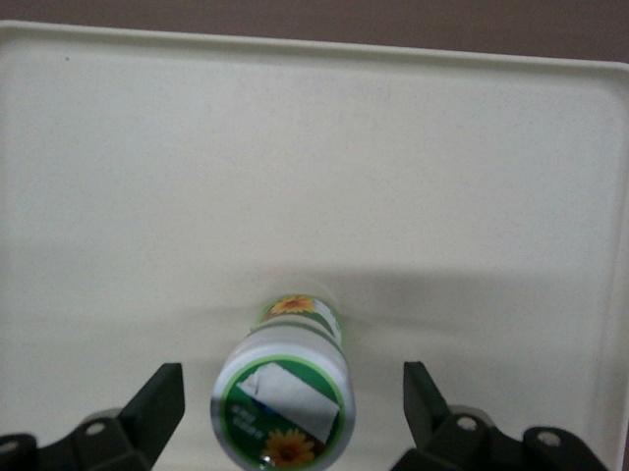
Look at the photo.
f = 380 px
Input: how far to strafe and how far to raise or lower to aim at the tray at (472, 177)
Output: right by 9.5 centimeters, up by 7.9 centimeters
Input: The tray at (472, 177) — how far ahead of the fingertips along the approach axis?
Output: 6.8 centimeters
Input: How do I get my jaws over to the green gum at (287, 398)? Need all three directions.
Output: left by 0.1 centimeters, down by 0.1 centimeters, back by 2.4 centimeters
